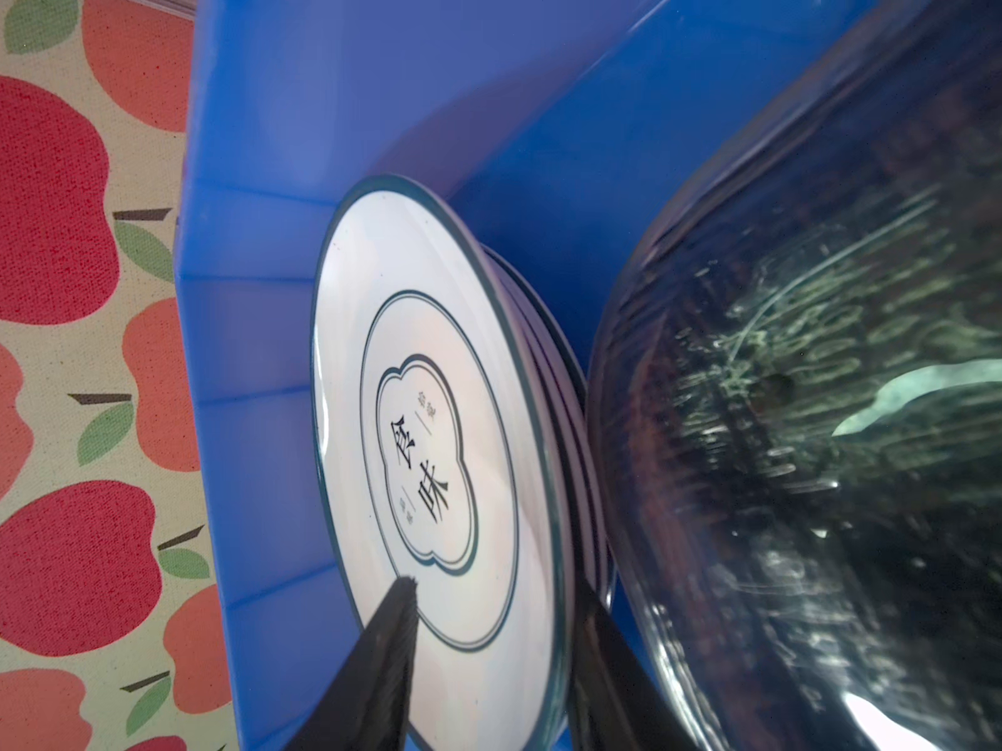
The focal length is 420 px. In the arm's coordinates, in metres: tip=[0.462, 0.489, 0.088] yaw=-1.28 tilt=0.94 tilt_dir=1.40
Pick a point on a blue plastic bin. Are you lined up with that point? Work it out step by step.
Blue plastic bin: at (315, 100)
Where the gripper would land if it went straight down: (530, 572)
Error right in the image ≈ -0.057 m
Error up in the image ≈ 0.116 m
Image right, in the arm's axes = (cos(yaw), sin(yaw)) = (cos(-1.28), sin(-1.28)) = (0.287, -0.958)
Image up, in the arm's axes = (-sin(yaw), cos(yaw)) = (0.958, 0.287)
Move = error right · image right + error up · image up = -0.057 · (0.287, -0.958) + 0.116 · (0.958, 0.287) = (0.095, 0.088) m
Goal = tip + move = (0.462, 0.489) + (0.095, 0.088) = (0.557, 0.577) m
Distance to move = √(0.095² + 0.088²) = 0.129 m
Lined up (within 0.02 m)? 0.129 ≥ 0.02, so no
